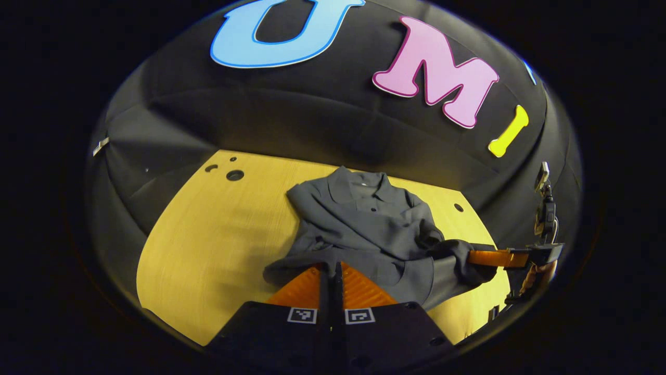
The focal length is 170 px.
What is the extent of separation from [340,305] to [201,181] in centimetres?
50.4

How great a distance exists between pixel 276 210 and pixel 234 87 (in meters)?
0.359

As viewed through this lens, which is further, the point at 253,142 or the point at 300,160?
the point at 300,160

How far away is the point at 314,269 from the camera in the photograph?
0.392 feet

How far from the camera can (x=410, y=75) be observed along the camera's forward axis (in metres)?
0.247

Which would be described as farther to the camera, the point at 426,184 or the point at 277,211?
the point at 426,184

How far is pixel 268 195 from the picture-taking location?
39.3cm

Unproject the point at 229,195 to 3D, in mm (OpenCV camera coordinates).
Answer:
(-259, 12, 366)

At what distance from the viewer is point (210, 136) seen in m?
0.407

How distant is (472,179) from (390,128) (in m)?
0.531

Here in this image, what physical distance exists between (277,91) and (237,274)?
43.1 cm

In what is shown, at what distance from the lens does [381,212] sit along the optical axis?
419 mm

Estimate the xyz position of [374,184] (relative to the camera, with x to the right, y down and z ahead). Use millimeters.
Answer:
(133, -26, 508)

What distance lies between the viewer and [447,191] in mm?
619

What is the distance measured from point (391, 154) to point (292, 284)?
1.556 feet

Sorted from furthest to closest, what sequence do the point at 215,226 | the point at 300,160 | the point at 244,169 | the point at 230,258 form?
the point at 300,160
the point at 244,169
the point at 215,226
the point at 230,258

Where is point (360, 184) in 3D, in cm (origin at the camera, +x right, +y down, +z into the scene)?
(8.5, -2.3, 48.8)

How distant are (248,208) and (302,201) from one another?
12.8 centimetres

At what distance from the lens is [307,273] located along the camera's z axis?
0.114 metres

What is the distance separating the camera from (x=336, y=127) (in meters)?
0.399

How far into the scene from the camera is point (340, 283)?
0.100m

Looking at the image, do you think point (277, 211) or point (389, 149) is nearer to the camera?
point (277, 211)

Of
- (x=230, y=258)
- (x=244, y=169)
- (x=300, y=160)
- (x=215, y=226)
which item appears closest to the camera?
(x=230, y=258)
